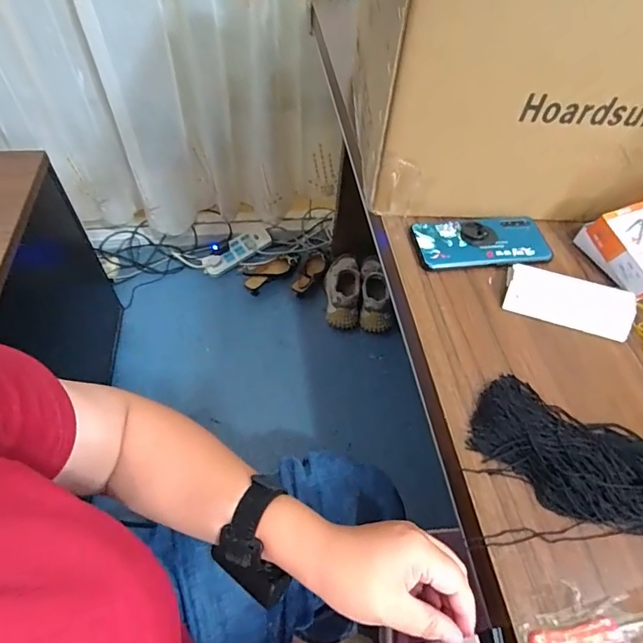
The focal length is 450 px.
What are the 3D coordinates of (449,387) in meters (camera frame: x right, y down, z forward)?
(0.122, 0.063, 0.428)

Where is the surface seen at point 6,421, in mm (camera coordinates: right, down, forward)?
(-171, 54, 243)

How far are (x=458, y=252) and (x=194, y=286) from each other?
42.67 inches

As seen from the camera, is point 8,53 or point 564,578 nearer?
point 564,578

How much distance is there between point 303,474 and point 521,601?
0.893ft

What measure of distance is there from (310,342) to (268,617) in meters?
0.908

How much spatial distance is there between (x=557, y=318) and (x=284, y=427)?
858 millimetres

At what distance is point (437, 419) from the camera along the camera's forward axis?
0.417 m

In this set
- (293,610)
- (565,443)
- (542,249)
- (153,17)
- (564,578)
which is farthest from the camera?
(153,17)

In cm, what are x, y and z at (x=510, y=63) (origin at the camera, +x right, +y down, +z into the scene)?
(17.6, -23.9, 41.5)

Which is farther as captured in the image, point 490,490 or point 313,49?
point 313,49

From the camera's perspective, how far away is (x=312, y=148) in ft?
4.390

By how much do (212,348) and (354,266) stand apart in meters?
0.511

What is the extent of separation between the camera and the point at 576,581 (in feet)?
1.107

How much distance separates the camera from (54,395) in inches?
11.60

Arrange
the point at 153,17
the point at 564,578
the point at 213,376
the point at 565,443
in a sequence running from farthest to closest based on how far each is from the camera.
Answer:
1. the point at 213,376
2. the point at 153,17
3. the point at 565,443
4. the point at 564,578

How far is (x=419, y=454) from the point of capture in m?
1.045

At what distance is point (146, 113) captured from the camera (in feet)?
3.865

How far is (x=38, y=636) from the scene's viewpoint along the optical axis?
0.190 m

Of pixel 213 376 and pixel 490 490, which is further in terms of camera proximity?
pixel 213 376

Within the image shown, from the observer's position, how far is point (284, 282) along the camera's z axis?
4.702 feet

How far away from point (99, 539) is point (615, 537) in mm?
375

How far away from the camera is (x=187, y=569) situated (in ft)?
1.520
